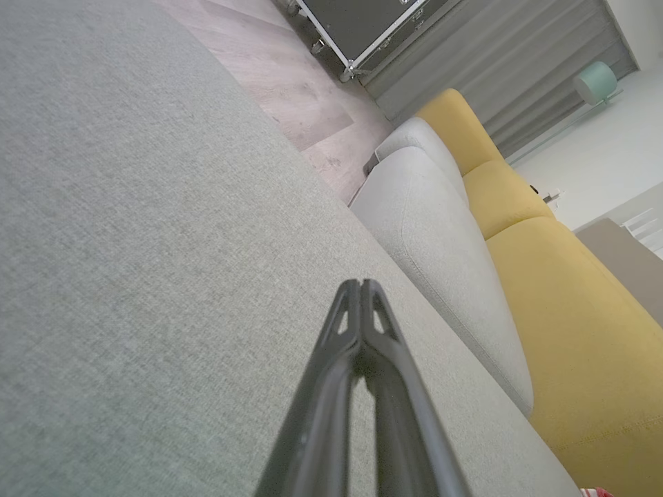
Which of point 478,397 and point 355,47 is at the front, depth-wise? Point 478,397
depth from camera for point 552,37 2.82 metres
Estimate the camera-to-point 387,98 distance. 3.33 metres
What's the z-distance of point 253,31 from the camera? 1.67 metres
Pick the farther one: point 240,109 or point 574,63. Point 574,63
